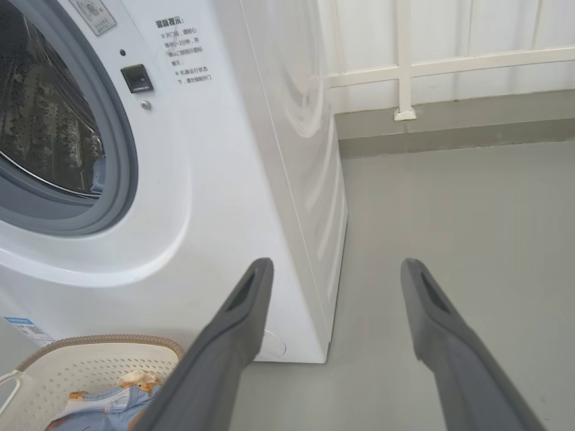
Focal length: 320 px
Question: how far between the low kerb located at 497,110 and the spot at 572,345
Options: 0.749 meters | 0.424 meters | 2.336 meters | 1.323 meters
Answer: 0.749 meters

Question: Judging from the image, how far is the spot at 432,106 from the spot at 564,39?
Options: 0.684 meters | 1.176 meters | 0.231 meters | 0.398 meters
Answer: 0.398 meters

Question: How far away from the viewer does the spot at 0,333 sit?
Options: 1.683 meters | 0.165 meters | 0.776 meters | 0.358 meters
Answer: 0.776 meters

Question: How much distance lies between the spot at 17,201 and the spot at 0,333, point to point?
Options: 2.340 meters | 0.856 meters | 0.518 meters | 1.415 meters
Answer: 0.518 meters

